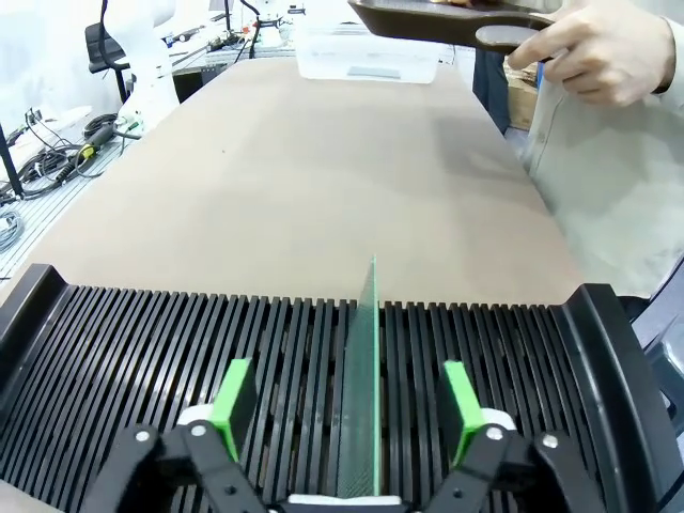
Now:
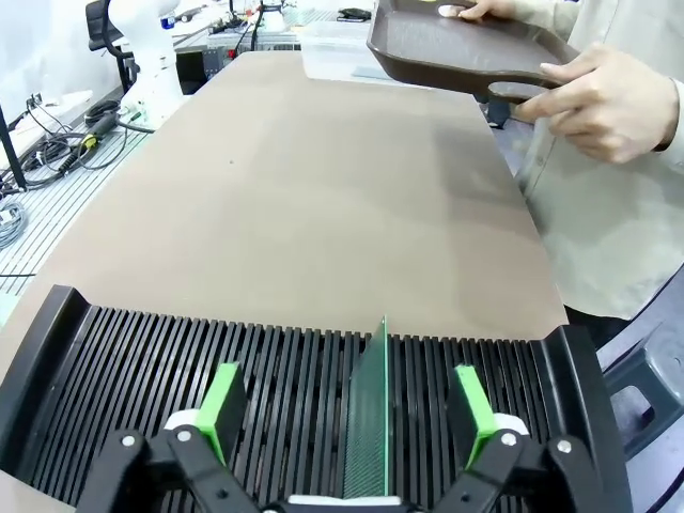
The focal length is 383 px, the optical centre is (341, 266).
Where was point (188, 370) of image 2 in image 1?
[163, 346]
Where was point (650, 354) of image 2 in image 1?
[668, 347]
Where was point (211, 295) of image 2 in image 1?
[195, 274]
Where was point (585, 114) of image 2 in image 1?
[579, 51]
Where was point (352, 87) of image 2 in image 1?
[347, 84]
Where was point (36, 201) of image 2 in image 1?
[33, 209]
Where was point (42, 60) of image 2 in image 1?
[40, 75]
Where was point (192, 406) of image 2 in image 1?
[164, 383]
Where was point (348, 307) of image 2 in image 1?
[344, 280]
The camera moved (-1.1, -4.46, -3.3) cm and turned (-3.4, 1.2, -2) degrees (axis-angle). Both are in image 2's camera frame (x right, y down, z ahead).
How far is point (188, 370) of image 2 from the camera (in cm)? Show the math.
In image 1: (163, 346)
Lens distortion: too large to triangulate
Estimated depth ≈ 27.0 cm
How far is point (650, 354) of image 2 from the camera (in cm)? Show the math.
In image 1: (668, 347)
Lens distortion: too large to triangulate
Estimated depth ≈ 84.5 cm
